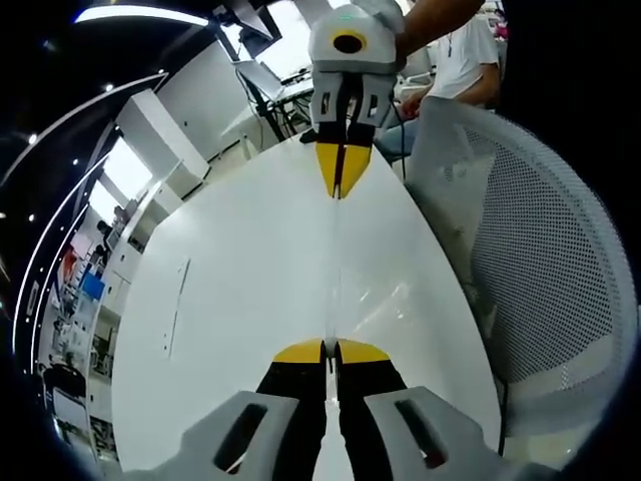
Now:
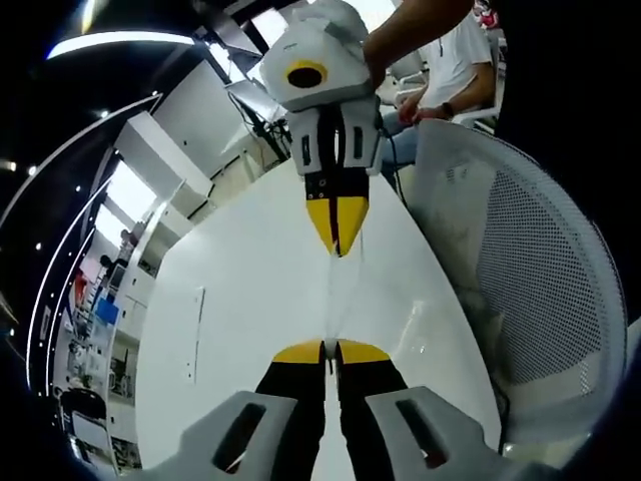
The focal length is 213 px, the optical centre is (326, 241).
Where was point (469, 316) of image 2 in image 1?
[469, 300]
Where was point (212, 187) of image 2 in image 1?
[209, 170]
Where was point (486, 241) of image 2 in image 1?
[488, 221]
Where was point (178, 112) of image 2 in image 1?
[182, 93]
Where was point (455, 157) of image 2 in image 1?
[459, 136]
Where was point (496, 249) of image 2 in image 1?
[498, 229]
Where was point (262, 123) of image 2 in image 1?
[266, 103]
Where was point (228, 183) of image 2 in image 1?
[225, 165]
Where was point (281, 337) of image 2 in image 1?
[264, 312]
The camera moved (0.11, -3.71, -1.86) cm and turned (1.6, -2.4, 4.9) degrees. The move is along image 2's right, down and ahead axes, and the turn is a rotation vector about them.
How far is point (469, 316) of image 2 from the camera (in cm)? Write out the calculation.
Match in image 1: (469, 300)
Lens distortion: too large to triangulate
Estimated depth ~ 24.2 cm
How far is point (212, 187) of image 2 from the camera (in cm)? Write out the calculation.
Match in image 1: (209, 170)
Lens distortion: too large to triangulate
Estimated depth ~ 401.9 cm
